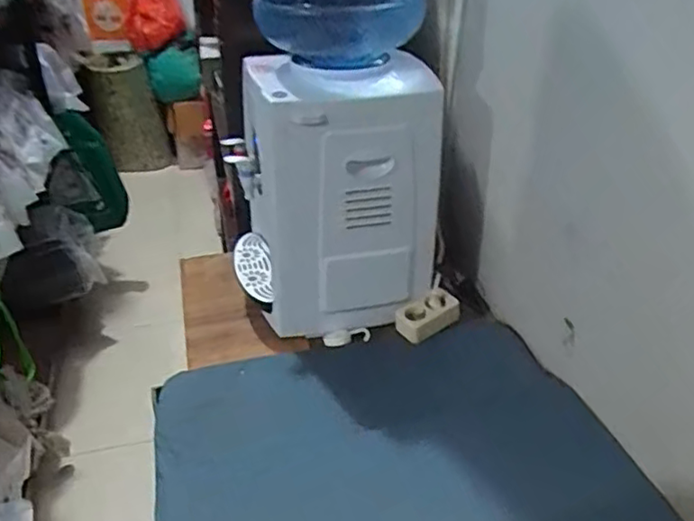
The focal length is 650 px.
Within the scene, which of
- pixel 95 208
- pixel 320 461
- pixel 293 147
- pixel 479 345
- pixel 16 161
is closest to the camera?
pixel 320 461

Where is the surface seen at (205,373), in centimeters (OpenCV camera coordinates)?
(-22.4, 17.9, 103.1)

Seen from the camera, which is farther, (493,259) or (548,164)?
(493,259)

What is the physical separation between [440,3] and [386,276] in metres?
0.538

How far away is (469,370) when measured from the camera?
102.7 cm

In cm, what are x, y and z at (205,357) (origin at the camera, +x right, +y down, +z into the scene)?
(-23.9, 16.4, 110.1)

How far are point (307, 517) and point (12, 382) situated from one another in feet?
4.018

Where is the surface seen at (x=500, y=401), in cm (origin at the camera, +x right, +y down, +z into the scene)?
(22.9, 21.0, 96.8)

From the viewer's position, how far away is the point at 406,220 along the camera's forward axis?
42.69 inches

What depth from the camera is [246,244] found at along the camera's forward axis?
1.315 meters

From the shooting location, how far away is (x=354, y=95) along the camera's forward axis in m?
0.970

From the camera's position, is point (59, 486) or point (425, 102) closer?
point (425, 102)

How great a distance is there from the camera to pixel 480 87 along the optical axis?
3.748 feet

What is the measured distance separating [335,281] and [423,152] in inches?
10.39

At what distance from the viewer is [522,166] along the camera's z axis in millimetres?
1097

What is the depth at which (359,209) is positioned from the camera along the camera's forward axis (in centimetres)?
105.6

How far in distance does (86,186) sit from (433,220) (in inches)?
61.02

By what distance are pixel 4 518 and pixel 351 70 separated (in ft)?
3.739

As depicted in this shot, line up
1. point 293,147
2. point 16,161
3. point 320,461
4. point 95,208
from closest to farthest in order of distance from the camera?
point 320,461
point 293,147
point 16,161
point 95,208

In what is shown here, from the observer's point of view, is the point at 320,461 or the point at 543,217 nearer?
the point at 320,461

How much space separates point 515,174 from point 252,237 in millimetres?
523

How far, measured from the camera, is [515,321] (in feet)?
3.672

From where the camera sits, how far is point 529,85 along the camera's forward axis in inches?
42.12
